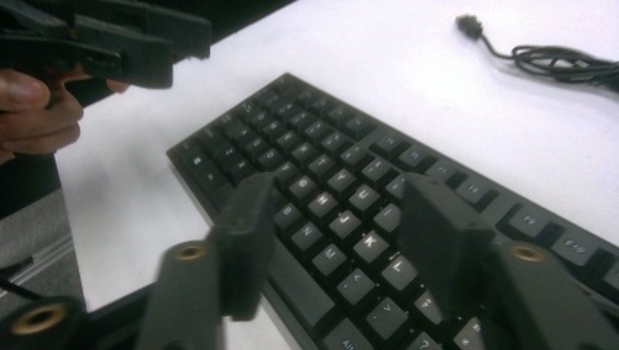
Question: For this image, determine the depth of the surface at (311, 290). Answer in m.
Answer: About 0.148m.

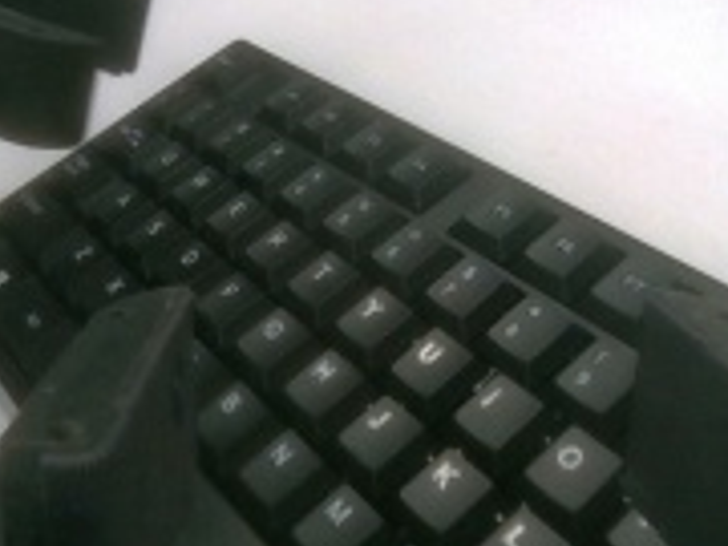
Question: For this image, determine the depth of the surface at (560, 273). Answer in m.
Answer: About 0.188m.

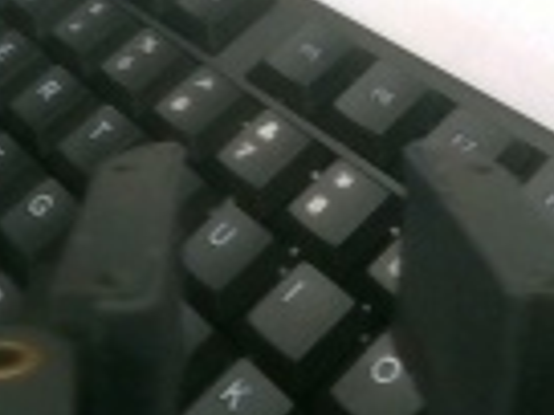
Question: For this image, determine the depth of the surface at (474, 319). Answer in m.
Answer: About 0.081m.

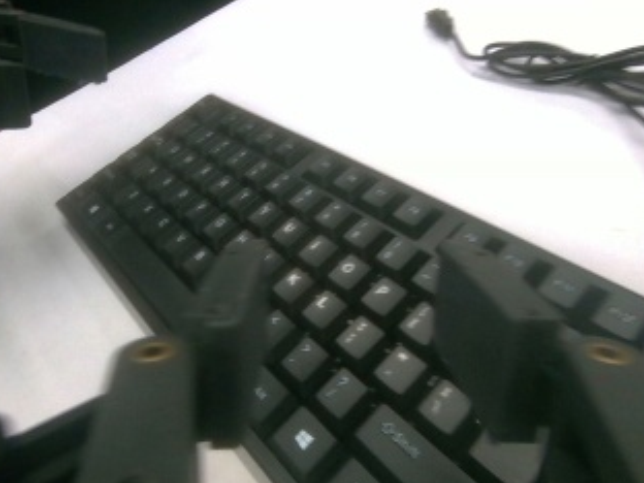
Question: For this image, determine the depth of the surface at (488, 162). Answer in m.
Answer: About 0.237m.

